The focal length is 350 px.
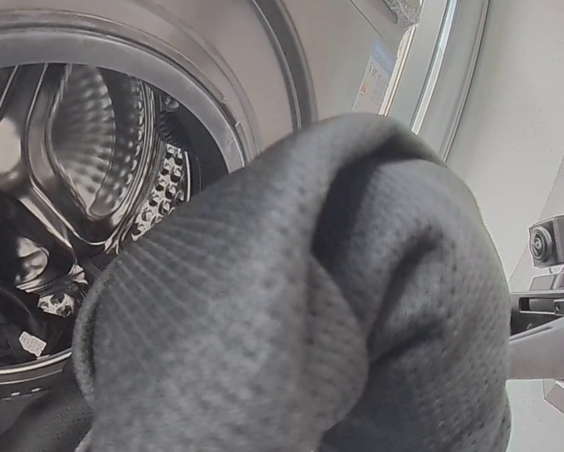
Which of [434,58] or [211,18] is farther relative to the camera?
[434,58]

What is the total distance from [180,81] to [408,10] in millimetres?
262

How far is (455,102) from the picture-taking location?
2.019m

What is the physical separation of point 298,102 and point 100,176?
35.5cm

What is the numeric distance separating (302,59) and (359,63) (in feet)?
0.272

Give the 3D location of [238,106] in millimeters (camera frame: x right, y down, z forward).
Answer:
(-26, -78, 222)

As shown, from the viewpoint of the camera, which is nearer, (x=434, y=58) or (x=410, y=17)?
(x=410, y=17)

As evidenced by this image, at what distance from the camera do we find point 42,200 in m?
0.402

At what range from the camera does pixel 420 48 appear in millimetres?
1872

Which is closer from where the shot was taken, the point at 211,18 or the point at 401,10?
the point at 211,18

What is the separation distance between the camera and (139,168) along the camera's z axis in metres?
0.516

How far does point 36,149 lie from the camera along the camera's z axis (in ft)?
1.187

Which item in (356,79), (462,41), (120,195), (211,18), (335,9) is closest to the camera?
(211,18)

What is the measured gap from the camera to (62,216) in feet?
1.438

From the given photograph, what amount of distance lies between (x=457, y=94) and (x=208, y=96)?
2230 mm

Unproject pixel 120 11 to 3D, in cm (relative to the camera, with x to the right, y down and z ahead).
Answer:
(-7.0, -10.2, 13.3)

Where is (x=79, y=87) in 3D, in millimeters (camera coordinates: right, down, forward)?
(-259, -186, 386)

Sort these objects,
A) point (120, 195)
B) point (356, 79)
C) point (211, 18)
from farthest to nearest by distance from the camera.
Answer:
point (120, 195), point (356, 79), point (211, 18)

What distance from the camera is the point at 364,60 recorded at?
0.977 ft

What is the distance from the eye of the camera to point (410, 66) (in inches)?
74.20

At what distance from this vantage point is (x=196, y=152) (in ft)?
0.820

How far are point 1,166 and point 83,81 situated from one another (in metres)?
0.161

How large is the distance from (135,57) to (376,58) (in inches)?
9.65
